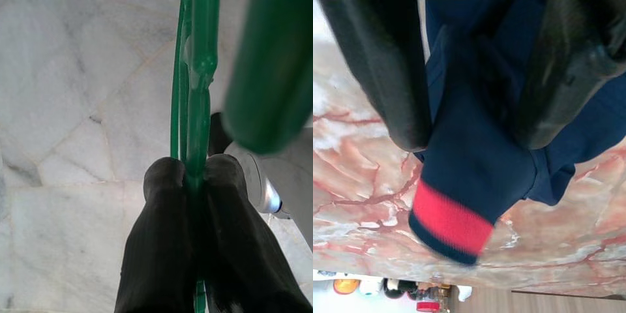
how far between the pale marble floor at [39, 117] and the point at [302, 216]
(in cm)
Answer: ~62.3 centimeters
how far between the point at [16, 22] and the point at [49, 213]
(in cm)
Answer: ~46.9 centimeters
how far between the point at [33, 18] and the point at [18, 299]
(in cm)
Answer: ~75.3 centimeters
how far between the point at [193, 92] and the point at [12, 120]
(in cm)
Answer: ~69.7 centimeters
